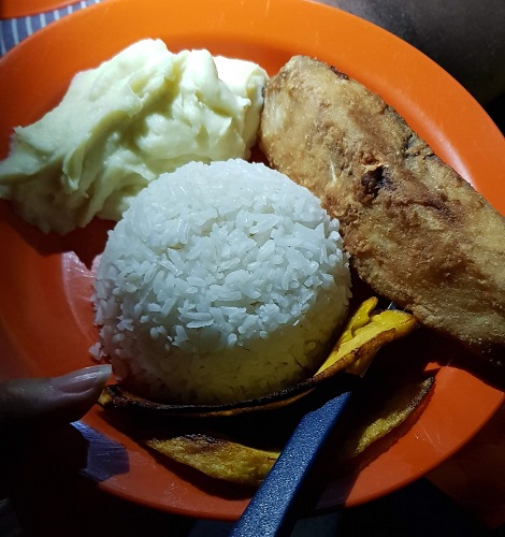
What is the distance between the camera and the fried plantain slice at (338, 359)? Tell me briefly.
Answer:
Somewhere near 35.0 cm.
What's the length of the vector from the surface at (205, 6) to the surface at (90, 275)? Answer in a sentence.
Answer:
I get 15.5 cm.
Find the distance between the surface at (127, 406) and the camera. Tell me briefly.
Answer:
About 34.6 cm.
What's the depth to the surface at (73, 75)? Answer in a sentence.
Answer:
The surface at (73, 75) sits about 42.6 cm away.
